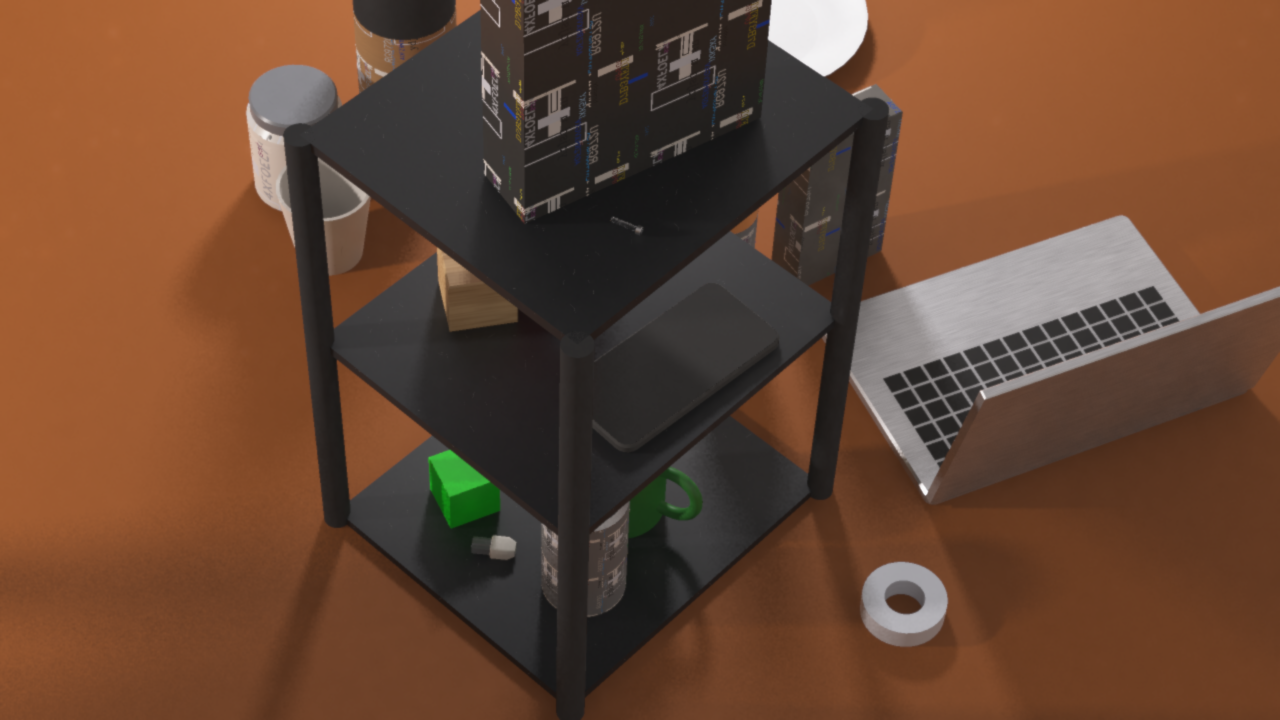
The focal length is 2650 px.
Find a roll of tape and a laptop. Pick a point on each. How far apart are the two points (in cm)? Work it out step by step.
Roll of tape: pixel (896, 622), depth ≈ 204.6 cm
Laptop: pixel (1036, 327), depth ≈ 224.6 cm
Difference in the image plane ≈ 26.9 cm
Depth difference = 224.6 − 204.6 = 20.0 cm
Total distance = √(difference in the image plane² + depth difference²) = √(26.9² + 20.0²) = 33.5 cm
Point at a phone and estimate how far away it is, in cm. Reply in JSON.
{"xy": [675, 364], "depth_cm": 192.6}
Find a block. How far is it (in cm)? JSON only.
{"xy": [461, 489], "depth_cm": 207.3}
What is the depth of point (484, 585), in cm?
206.8
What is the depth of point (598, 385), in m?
1.911
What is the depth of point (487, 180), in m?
1.753
